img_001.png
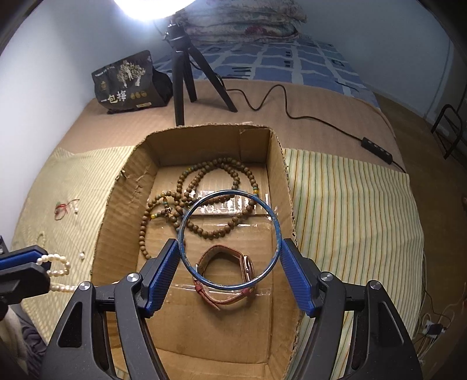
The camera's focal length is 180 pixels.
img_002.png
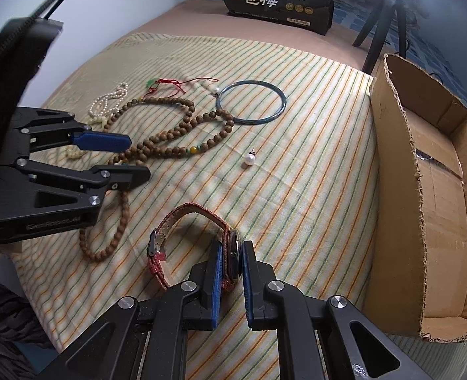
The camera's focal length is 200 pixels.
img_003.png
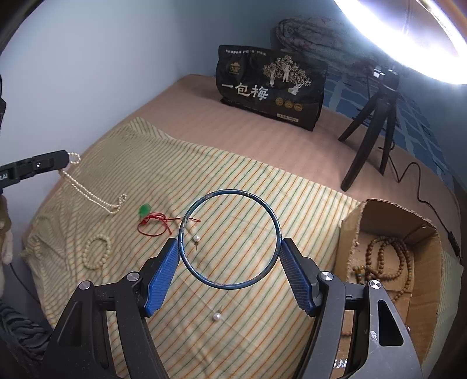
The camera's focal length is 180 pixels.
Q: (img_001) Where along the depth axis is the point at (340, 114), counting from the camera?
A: The point at (340, 114) appears at a camera distance of 29.3 cm.
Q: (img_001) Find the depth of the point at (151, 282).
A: The distance between the lens and the point at (151, 282) is 7.2 cm.
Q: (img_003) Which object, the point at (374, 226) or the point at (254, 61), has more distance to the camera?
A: Between the point at (374, 226) and the point at (254, 61), the one lying at greater depth is the point at (254, 61).
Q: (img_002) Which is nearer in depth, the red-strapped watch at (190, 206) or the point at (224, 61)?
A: Between the red-strapped watch at (190, 206) and the point at (224, 61), the one that comes first in depth is the red-strapped watch at (190, 206).
